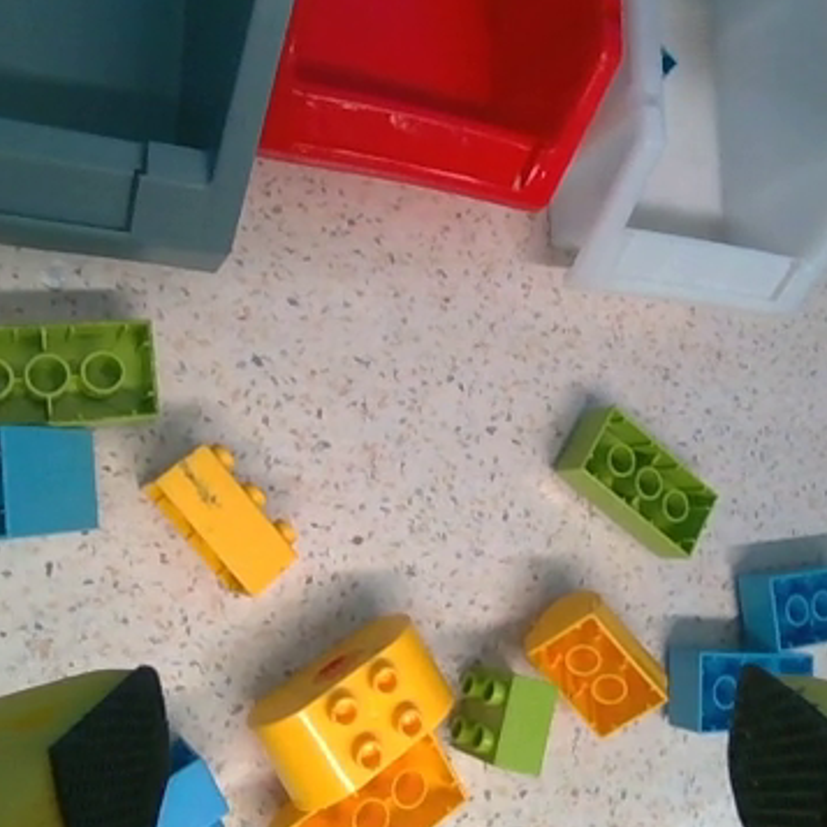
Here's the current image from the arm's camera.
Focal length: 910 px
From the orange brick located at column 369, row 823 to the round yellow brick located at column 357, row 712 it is forty-nine millimetres.
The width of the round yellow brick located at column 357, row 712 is fifty-nine millimetres.
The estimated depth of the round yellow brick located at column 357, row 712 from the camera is two hundred seventy-seven millimetres.
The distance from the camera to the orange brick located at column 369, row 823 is two hundred ninety-eight millimetres.
